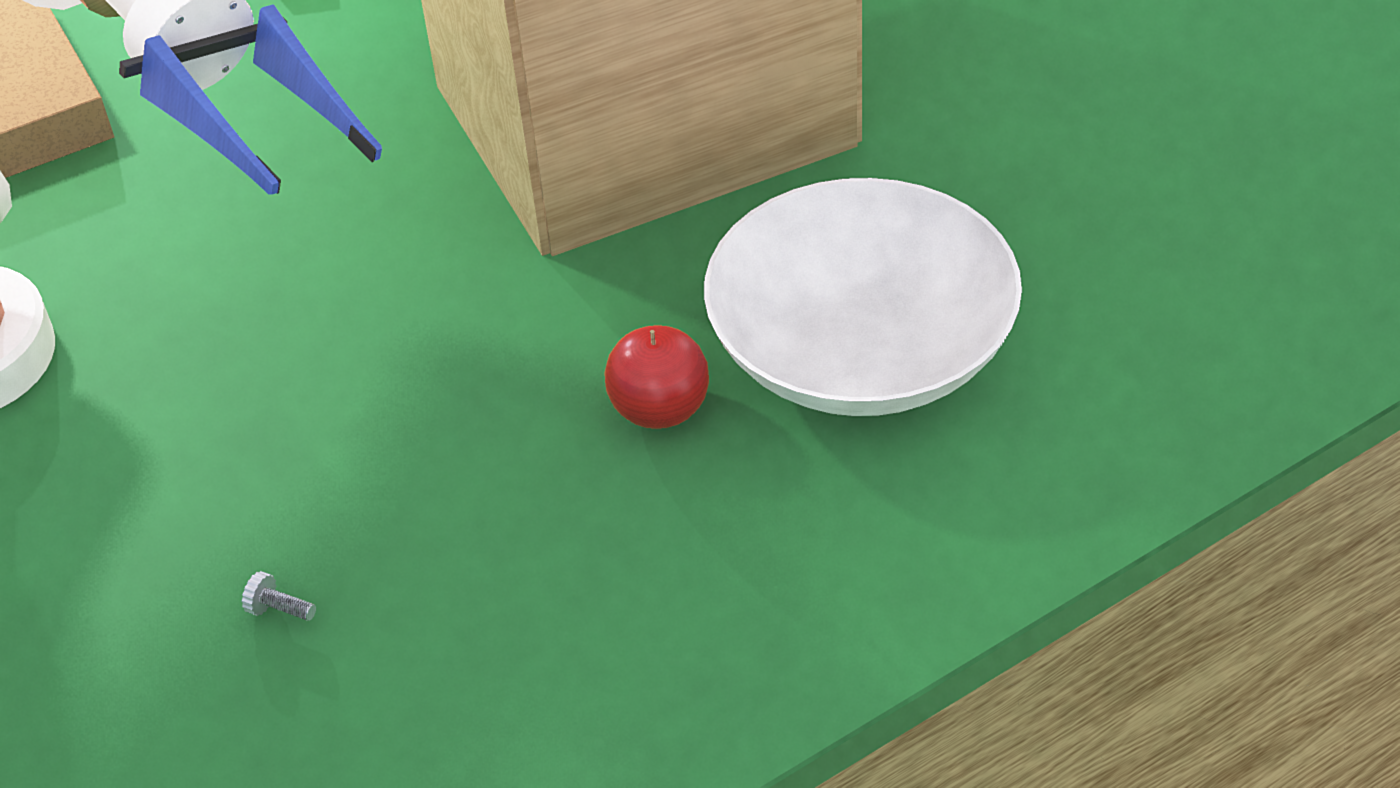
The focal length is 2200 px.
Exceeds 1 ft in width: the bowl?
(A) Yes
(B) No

(B) No

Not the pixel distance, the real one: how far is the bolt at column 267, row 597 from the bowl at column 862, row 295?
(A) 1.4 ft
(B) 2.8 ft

(A) 1.4 ft

